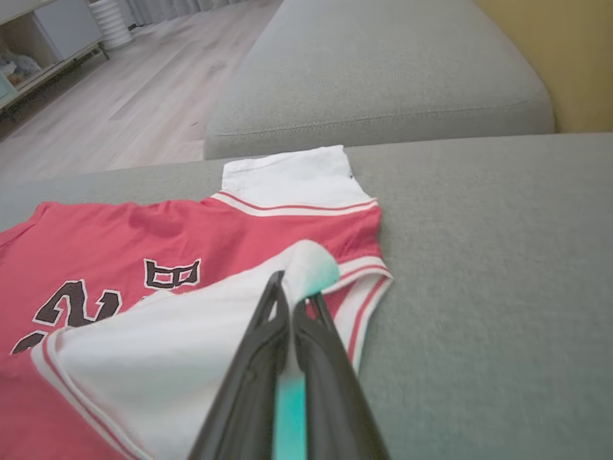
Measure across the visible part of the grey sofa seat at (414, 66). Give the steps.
Actual size ≈ 50.5 cm
Edge pixels: (232, 80), (523, 58)
Size in pixels = √((523 - 232)² + (80 - 58)²) = 292 px
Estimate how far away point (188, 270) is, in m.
0.249
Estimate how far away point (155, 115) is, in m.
1.523
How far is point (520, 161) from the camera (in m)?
0.278
